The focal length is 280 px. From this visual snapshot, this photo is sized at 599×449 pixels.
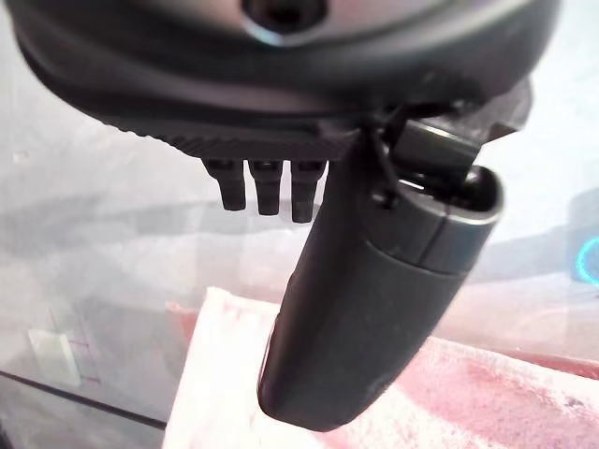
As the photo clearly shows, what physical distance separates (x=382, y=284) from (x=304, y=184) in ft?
0.337

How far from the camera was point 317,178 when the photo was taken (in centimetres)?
14.4

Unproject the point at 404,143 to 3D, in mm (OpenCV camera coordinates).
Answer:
(19, -16, 50)

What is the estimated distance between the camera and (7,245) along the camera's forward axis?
395 millimetres

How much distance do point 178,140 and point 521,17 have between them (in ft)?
0.217

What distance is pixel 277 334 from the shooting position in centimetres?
8.4

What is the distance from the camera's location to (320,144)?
0.062m

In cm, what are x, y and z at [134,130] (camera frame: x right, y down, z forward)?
(-3.4, -2.1, 5.7)

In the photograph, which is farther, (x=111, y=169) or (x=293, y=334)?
(x=111, y=169)

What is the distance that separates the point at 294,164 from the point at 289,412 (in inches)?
3.98

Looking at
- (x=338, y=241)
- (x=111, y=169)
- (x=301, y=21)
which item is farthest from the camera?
(x=111, y=169)

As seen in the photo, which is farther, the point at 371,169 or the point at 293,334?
the point at 293,334

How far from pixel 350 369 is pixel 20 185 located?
1.554 ft

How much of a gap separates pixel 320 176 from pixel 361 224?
9.5cm

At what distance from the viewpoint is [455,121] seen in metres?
0.048

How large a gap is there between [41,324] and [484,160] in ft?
1.907

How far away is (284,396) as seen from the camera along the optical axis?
8.3cm

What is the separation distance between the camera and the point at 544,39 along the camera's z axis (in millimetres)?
43

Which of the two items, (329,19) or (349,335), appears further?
(349,335)

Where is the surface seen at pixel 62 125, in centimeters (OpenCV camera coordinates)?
(-25.8, -11.9, 30.6)

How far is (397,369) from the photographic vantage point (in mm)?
66

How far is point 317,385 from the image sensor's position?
7.5cm

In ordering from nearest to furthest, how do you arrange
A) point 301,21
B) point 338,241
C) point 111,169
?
point 301,21 < point 338,241 < point 111,169
